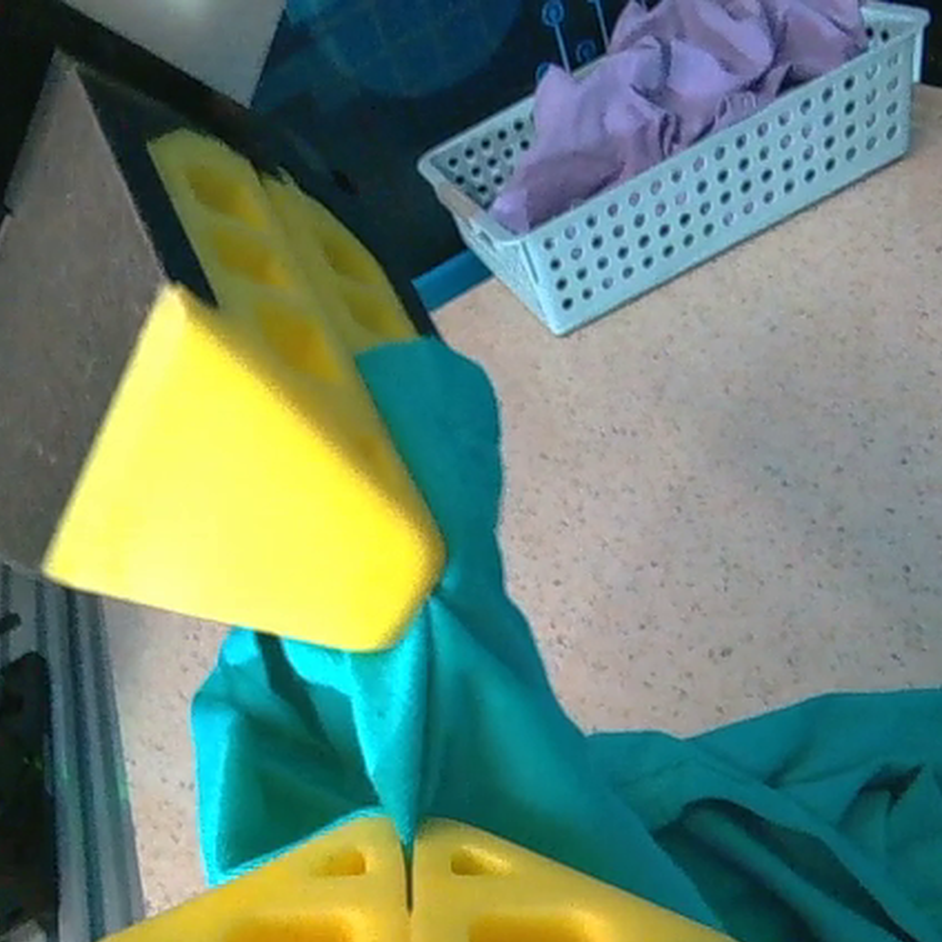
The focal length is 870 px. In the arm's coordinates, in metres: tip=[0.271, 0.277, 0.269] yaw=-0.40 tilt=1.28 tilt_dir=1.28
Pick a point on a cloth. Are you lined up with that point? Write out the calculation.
Cloth: pixel (896, 845)
Spot straight below the gripper: (411, 865)
Offset right in the image ≈ 0.087 m
Offset up in the image ≈ 0.091 m
Image right, in the arm's axes = (cos(yaw), sin(yaw)) = (cos(-0.40), sin(-0.40)) = (0.921, -0.389)
Image up, in the arm's axes = (-sin(yaw), cos(yaw)) = (0.389, 0.921)
Move = offset right × image right + offset up × image up = 0.087 × (0.921, -0.389) + 0.091 × (0.389, 0.921) = (0.116, 0.050) m
New position = tip + move = (0.271, 0.277) + (0.116, 0.050) = (0.387, 0.327) m
Distance to move = √(0.116² + 0.050²) = 0.126 m
Lined up (within 0.02 m)? 0.126 ≥ 0.02, so no
